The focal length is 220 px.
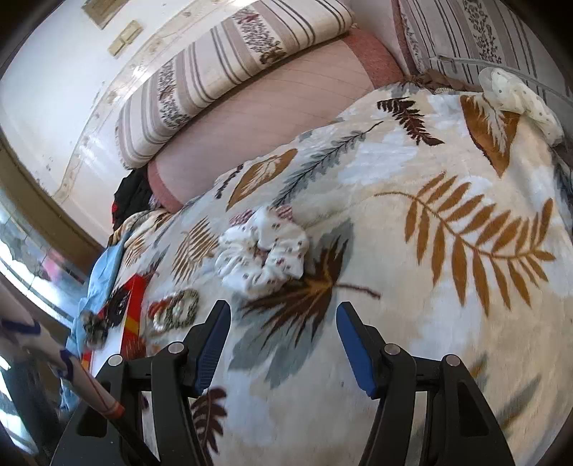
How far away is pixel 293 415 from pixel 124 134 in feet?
2.516

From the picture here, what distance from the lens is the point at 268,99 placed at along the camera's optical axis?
42.6 centimetres

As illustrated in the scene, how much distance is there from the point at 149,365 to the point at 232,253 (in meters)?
0.145

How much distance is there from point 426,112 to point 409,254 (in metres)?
0.256

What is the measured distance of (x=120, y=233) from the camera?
72.7 cm

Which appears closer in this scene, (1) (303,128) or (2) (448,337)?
(2) (448,337)

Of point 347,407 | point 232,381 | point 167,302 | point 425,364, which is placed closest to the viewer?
point 425,364

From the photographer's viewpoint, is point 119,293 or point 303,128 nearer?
point 119,293

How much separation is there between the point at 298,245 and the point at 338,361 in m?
0.102

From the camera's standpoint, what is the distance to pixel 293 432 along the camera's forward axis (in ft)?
0.370

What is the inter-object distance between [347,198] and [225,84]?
1.292 feet

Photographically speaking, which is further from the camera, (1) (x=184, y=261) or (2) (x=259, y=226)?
(1) (x=184, y=261)

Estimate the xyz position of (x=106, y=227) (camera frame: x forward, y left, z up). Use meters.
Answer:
(1.103, 1.170, 0.135)

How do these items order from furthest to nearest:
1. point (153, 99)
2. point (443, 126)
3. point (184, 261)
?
point (153, 99) > point (184, 261) > point (443, 126)

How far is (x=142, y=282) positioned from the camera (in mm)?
400

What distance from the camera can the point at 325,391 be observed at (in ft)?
0.410

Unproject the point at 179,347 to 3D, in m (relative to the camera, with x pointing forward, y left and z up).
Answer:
(0.072, 0.040, -0.039)

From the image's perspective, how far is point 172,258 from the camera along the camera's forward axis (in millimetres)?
391

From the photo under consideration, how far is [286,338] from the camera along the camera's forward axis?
17.3 centimetres

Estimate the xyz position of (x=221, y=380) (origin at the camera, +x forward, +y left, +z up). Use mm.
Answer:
(173, 57, -124)

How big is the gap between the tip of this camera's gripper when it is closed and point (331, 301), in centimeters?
5.8

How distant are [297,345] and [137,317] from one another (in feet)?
1.063

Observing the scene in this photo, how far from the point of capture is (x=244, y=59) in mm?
335

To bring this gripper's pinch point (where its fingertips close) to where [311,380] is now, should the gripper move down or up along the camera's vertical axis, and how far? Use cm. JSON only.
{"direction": "down", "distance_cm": 5.9}

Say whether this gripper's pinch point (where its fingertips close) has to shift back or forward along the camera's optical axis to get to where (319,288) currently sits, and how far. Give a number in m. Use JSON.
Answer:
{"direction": "forward", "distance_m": 0.058}

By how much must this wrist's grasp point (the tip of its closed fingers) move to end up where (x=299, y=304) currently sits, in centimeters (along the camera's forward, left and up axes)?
(6.0, -1.3, -1.4)

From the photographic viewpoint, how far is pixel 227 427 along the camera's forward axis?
5.34 inches
